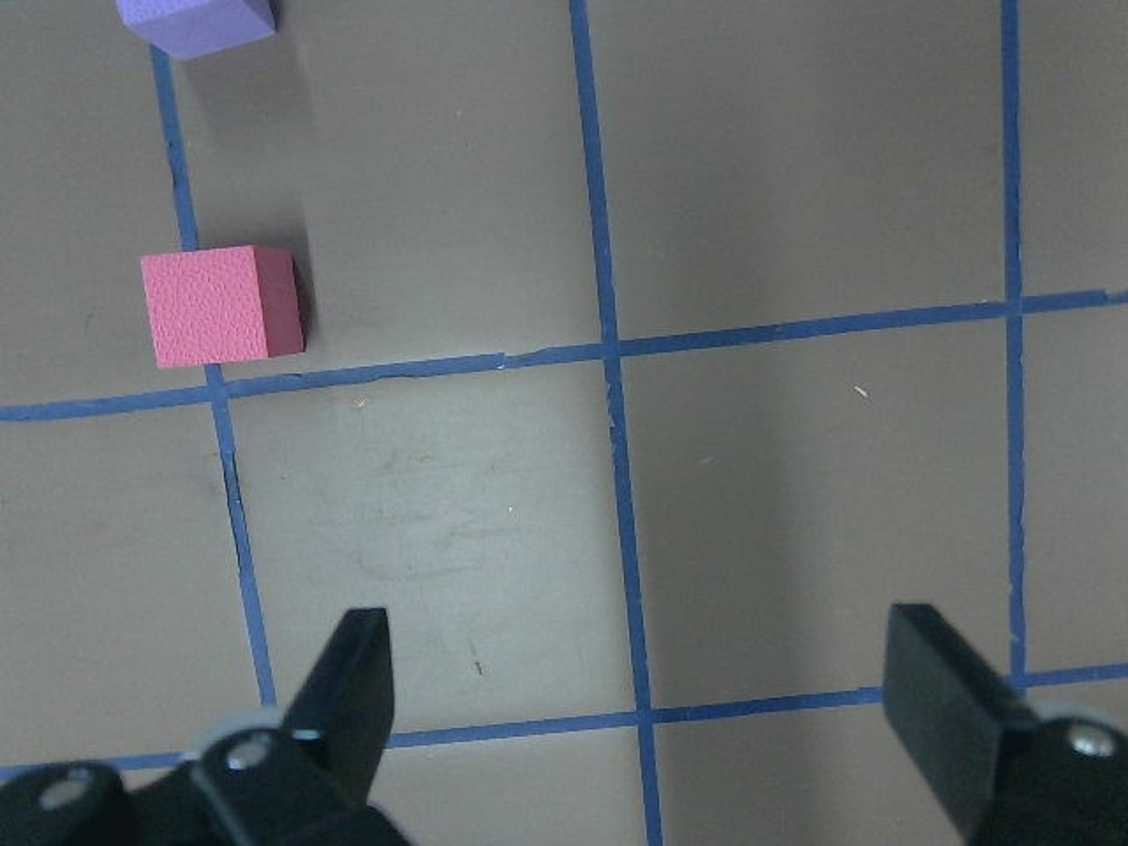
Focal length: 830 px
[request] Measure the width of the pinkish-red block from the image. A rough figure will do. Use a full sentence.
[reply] Width-wise, the pinkish-red block comes in at 79 mm.
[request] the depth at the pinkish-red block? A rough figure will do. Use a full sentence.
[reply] The pinkish-red block appears at a camera distance of 431 mm.
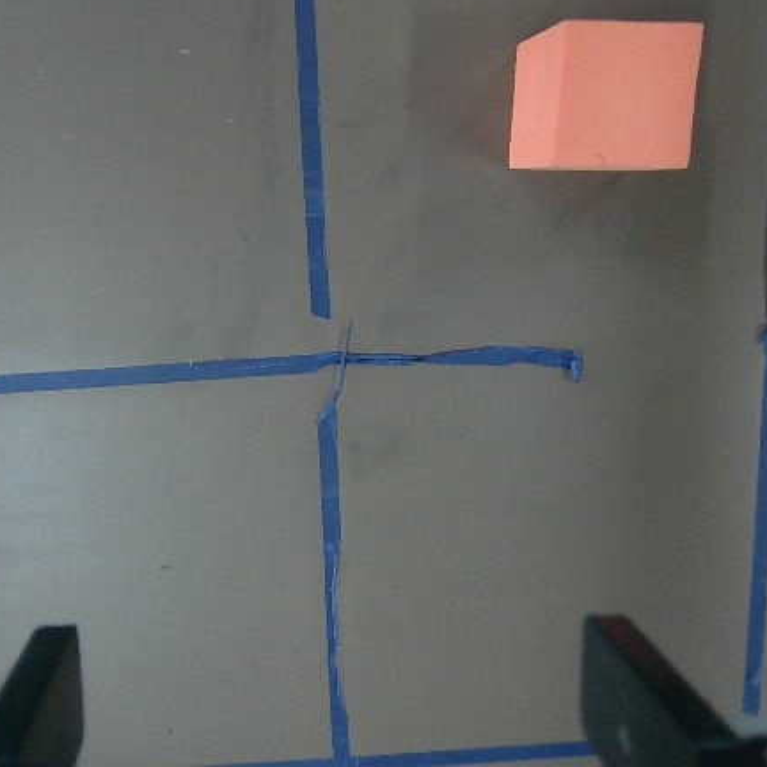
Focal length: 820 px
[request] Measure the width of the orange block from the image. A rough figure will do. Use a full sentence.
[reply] Width-wise, the orange block comes in at 81 mm.
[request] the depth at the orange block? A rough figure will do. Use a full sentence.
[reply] The orange block appears at a camera distance of 348 mm.
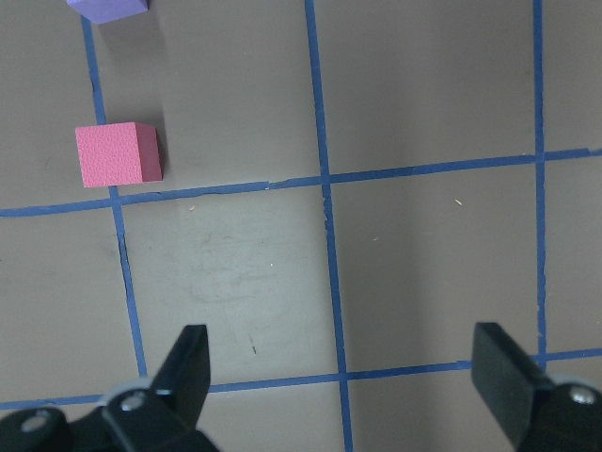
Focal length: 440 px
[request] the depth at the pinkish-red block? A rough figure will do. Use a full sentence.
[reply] The pinkish-red block appears at a camera distance of 432 mm.
